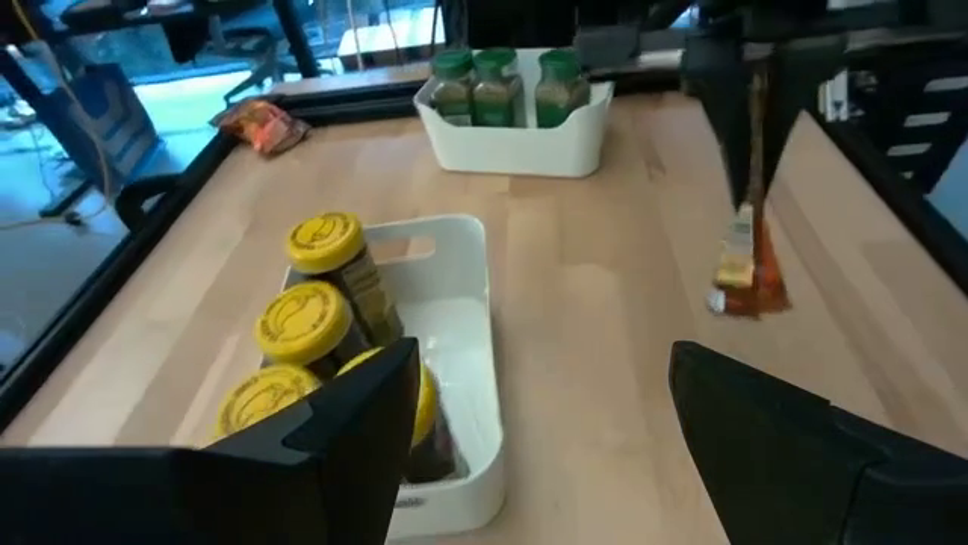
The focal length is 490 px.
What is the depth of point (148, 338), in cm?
42.5
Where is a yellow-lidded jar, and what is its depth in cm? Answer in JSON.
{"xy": [280, 385], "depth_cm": 22.5}
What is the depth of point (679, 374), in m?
0.100
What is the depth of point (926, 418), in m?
0.287
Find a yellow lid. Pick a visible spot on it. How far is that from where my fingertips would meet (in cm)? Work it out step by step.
Where the fingertips would meet: pixel (533, 363), depth ≈ 11.0 cm
Yellow lid: pixel (324, 242), depth ≈ 29.7 cm
Ahead = object depth − fingertip depth = 29.7 − 11.0 = 18.7 cm
Right of the fingertips ≈ -11.0 cm
Down from the fingertips ≈ -4.0 cm
Distance = √(ahead² + right² + down²) = √(18.7² + (-11.0)² + (-4.0)²) = 22.1 cm
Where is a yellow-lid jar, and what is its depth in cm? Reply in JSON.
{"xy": [431, 464], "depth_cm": 23.0}
